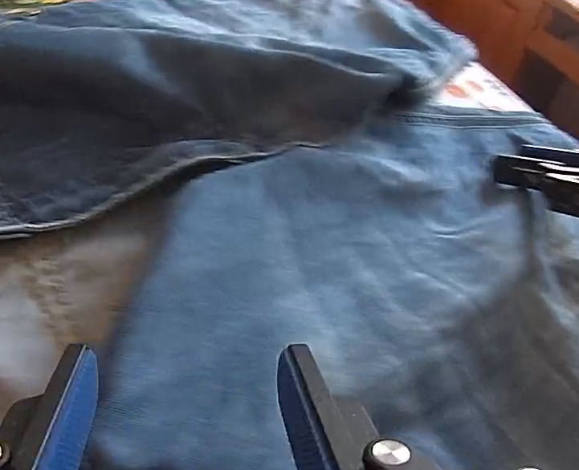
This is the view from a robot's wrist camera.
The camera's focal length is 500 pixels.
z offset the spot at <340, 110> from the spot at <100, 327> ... 9.0 cm
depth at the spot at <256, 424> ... 15.0 cm
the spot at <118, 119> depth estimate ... 23.2 cm
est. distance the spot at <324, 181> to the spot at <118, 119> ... 10.6 cm
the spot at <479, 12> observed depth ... 125.5 cm
